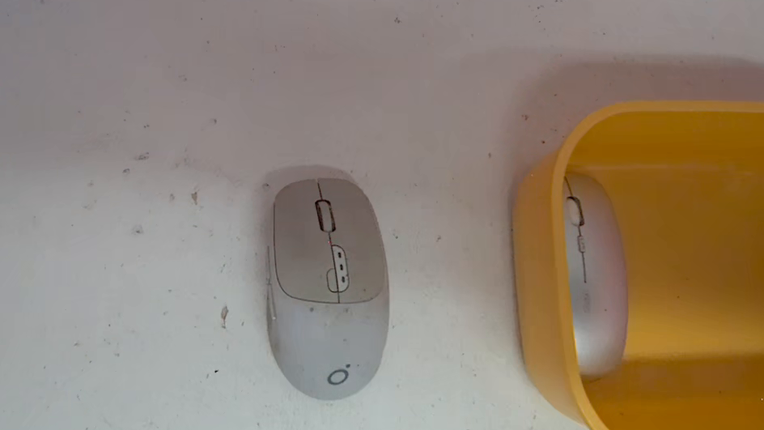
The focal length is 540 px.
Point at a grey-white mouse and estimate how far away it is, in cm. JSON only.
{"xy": [328, 287], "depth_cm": 26.6}
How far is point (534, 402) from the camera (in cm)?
31.0
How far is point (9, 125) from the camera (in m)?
0.293
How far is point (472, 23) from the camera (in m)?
0.336
